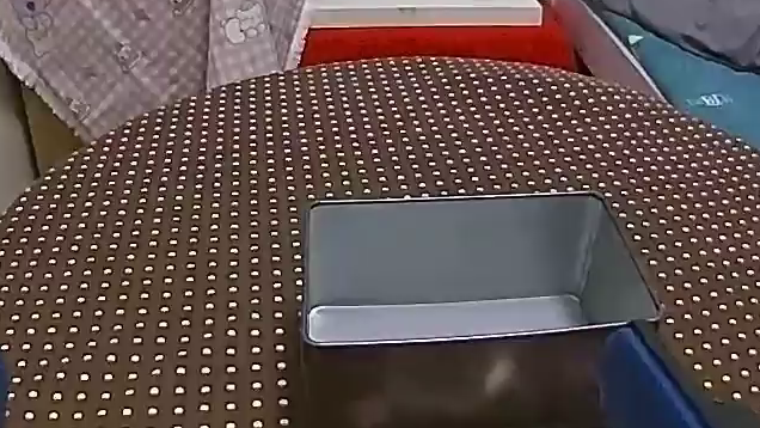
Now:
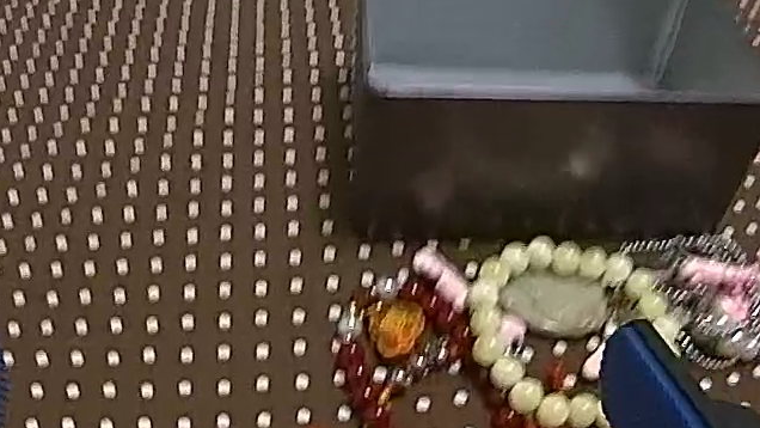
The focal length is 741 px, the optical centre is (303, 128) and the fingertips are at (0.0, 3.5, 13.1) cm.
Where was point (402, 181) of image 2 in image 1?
[341, 409]
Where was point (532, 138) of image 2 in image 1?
[450, 369]
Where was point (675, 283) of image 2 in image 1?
out of view
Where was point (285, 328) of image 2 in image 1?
out of view
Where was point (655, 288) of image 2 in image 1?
out of view
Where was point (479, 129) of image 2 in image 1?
[404, 366]
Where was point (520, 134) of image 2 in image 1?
[440, 367]
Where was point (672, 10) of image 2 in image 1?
[584, 239]
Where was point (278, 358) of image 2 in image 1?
out of view
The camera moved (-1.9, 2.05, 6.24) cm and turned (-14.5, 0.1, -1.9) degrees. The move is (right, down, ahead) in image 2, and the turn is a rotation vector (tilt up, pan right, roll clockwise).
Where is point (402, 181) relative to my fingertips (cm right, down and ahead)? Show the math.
Same point in image 1: (341, 409)
Lens distortion: small
Corrected for the turn = (341, 409) rotated by (14.5, -0.1, 1.9) degrees = (332, 210)
Disparity in x = 332 - 402 = -70 px
Pixels from centre = 332 - 303 = 29 px
Depth = (focal length * move right - pixels from centre * move ahead) / disparity = (741 * (-1.9) - 29 * 6.24) / (-70) = (-1407.9 - 180.96) / (-70) = -1588.86 / (-70) = 22.7 cm
Right of the camera = (x - centre x) * depth / focal length = (402 - 303) * 22.7 / 741 = 3.0 cm
Down from the camera = (y - centre y) * depth / focal length = (181 - 128) * 22.7 / 741 = 1.6 cm
Offset = (right, down, depth) - fingertips = (3.0, 1.6, 22.7) - (0.0, 3.5, 13.1) = (3.0, -1.9, 9.6) cm
Between the fingers? no
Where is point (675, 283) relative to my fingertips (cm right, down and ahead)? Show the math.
Same point in image 1: out of view, so can't triangulate
Depth: about 22.0 cm
Right of the camera: about 12.4 cm
Down from the camera: about 5.2 cm
Offset = (right, down, depth) - fingertips = (12.4, 5.2, 22.0) - (0.0, 3.5, 13.1) = (12.4, 1.7, 8.9) cm
Between the fingers? no
